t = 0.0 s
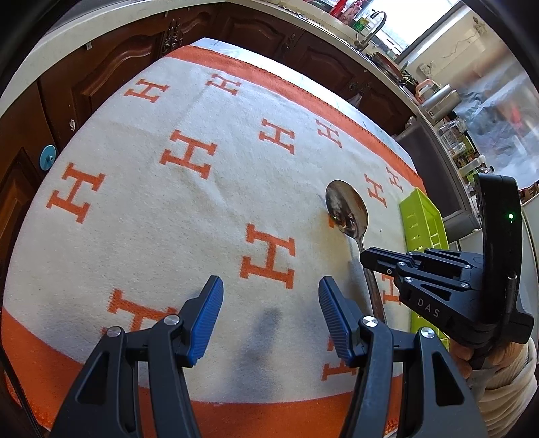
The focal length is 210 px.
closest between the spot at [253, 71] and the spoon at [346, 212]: The spoon at [346, 212].
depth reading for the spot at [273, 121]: 10 inches.
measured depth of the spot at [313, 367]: 6 inches.
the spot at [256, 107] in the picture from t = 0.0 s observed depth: 9 inches.
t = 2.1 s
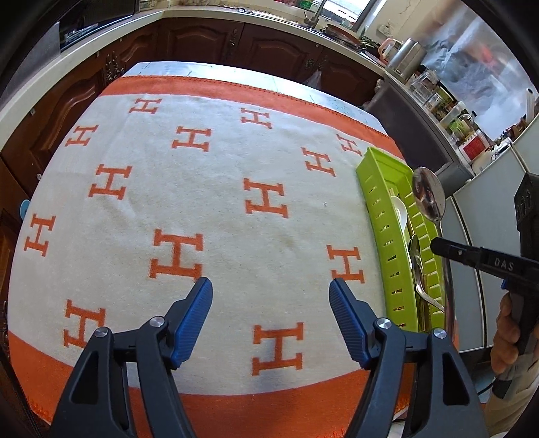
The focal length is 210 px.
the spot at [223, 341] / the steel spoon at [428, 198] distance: 10 inches.
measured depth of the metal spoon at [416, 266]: 9 inches.
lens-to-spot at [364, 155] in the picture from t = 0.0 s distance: 13 inches.
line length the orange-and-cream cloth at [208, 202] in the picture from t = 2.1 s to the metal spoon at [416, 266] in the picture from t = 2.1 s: 11 inches.
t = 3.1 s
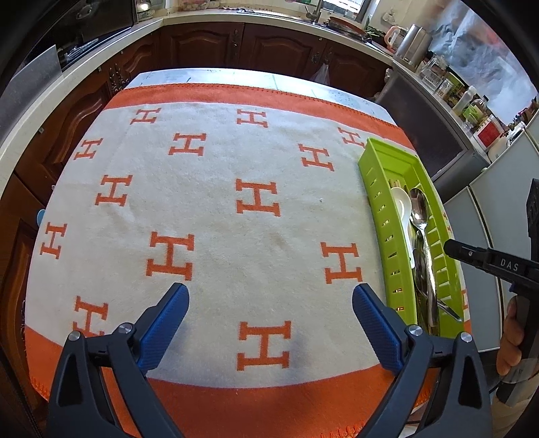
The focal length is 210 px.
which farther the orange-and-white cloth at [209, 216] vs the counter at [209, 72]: The counter.
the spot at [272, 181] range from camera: 9 inches.
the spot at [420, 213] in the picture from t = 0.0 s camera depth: 11 inches.
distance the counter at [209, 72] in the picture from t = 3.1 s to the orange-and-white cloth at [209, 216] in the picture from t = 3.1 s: 15 inches.
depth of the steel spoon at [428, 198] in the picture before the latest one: 7 inches.
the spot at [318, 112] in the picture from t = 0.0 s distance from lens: 12 inches.
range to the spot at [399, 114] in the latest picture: 28 inches.
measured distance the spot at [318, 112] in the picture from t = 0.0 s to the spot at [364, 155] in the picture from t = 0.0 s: 4 inches.
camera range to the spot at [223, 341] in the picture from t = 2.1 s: 6 inches.
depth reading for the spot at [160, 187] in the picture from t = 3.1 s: 8 inches.
